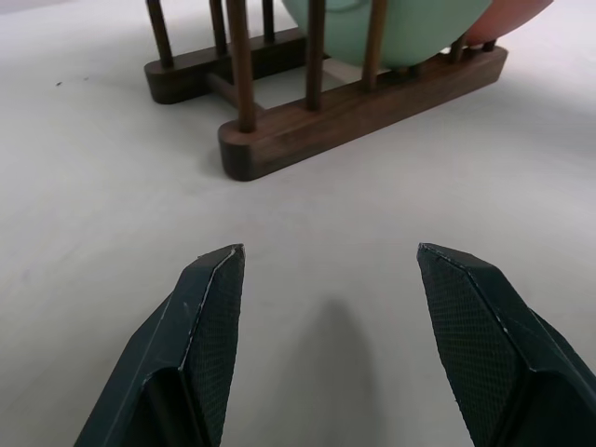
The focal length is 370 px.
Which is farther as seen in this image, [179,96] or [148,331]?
[179,96]

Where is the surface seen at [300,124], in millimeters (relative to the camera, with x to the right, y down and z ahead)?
(0, -50, 182)

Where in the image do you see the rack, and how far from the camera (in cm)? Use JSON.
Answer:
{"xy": [307, 126], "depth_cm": 18.3}

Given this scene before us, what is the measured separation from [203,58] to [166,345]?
22.0 centimetres

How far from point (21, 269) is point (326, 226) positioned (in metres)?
0.116

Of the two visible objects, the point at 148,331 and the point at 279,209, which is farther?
the point at 279,209

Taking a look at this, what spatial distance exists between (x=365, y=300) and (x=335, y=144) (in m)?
0.101

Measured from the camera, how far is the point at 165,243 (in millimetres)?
144

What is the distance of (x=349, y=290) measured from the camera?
0.128 metres

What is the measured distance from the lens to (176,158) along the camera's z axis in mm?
187

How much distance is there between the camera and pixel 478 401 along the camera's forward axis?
72mm

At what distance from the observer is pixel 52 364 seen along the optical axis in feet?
0.353

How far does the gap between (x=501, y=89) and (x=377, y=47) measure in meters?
0.119

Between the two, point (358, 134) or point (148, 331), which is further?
point (358, 134)

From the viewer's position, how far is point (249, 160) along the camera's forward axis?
0.171 m

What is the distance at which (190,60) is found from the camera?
0.235 m

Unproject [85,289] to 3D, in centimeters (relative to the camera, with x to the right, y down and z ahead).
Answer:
(-7.5, 2.3, 12.8)

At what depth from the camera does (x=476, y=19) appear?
17.5 cm
